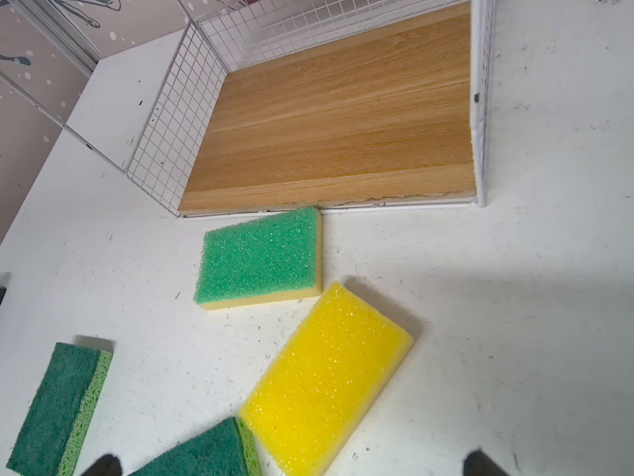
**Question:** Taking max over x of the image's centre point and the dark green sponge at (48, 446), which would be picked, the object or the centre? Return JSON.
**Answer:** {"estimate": "the centre"}

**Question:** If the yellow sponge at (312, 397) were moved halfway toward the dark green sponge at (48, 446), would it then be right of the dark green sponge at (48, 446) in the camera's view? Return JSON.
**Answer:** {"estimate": "yes"}

